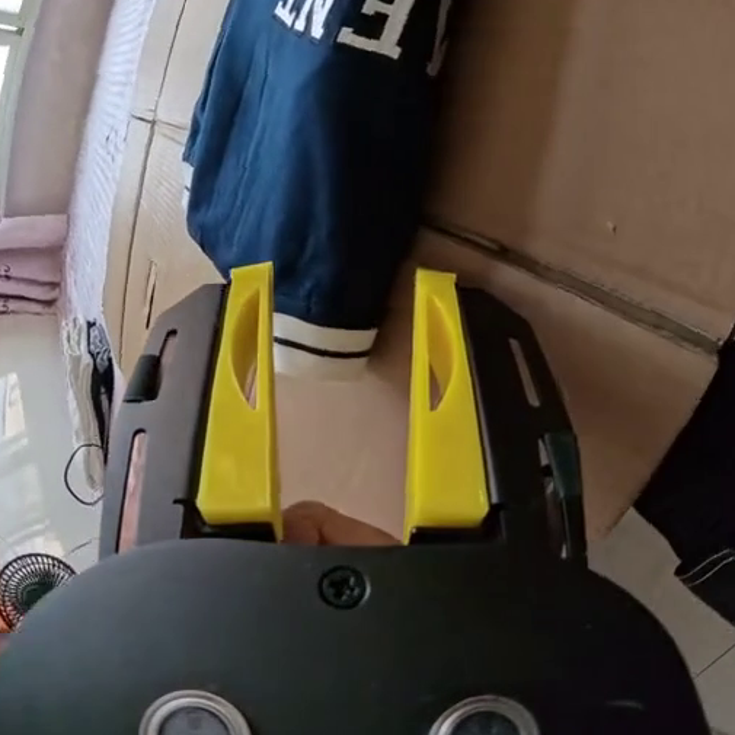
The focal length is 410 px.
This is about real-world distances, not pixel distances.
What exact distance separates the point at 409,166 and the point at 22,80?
8.453 feet

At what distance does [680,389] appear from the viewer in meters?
0.129

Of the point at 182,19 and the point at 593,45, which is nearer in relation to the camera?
the point at 593,45

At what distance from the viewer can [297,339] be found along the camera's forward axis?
21.7 centimetres

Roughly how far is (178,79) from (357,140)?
49.3 cm

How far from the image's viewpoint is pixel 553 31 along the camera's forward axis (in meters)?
0.129

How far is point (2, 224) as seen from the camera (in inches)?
63.56

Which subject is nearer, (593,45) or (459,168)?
(593,45)

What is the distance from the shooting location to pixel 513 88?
15.0 centimetres

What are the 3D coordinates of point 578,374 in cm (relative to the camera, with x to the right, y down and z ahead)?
(8.5, 0.6, 15.7)

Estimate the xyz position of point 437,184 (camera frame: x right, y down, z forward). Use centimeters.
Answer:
(3.6, -9.0, 18.9)

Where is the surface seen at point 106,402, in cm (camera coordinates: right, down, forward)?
(-71.3, 12.7, 100.5)

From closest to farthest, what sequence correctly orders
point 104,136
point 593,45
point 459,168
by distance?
point 593,45, point 459,168, point 104,136

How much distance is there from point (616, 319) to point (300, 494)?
9.67 inches

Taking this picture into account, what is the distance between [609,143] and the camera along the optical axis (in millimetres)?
129

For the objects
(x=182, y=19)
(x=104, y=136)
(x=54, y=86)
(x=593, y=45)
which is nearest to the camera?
(x=593, y=45)

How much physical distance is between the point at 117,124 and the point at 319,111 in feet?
4.010

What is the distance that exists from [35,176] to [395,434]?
2606mm

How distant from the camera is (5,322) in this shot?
6.073 feet

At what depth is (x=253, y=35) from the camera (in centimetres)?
21.1

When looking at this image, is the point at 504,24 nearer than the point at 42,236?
Yes

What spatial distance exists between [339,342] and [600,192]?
0.143 m

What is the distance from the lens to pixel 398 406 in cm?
23.0
